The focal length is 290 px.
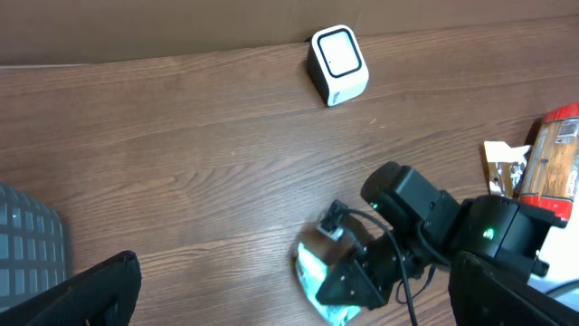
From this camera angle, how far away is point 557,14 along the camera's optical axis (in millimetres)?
757

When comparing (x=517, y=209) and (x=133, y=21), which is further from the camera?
(x=133, y=21)

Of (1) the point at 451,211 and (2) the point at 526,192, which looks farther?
(2) the point at 526,192

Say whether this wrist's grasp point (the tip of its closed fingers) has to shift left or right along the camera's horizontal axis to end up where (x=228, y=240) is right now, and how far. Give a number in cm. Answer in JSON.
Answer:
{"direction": "left", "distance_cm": 10.3}

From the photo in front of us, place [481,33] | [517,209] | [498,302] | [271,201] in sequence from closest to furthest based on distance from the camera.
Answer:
[498,302] < [517,209] < [271,201] < [481,33]

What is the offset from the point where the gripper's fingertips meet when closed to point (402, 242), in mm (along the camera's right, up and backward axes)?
(131, -58, -247)

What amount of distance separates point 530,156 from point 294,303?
0.531 m

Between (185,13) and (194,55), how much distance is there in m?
0.091

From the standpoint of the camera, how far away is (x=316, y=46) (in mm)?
536

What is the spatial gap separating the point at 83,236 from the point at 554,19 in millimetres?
1170

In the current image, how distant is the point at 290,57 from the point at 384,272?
464mm

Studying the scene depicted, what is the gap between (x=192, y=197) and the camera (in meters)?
0.505

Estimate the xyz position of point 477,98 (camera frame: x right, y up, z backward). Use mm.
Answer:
(413, 145, -647)

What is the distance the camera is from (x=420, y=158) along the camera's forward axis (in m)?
0.580

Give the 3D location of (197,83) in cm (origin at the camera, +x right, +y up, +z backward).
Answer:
(-18.5, 15.8, -58.0)

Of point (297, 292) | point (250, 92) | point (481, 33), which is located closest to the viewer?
point (297, 292)

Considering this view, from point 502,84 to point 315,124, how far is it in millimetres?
461

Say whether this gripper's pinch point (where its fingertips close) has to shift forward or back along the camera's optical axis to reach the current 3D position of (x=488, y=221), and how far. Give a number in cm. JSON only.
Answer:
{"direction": "forward", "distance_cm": 17.7}

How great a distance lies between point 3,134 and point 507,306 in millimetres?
707

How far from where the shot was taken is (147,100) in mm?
557

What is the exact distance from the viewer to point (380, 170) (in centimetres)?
35.1

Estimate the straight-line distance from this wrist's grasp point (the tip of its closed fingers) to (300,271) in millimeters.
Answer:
386

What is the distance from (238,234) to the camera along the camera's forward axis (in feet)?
1.620

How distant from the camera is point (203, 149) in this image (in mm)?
536

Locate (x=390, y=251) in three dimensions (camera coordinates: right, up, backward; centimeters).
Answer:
(11.9, -10.5, -35.0)

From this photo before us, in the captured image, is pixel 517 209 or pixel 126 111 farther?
pixel 126 111

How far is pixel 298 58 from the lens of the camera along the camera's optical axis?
0.628m
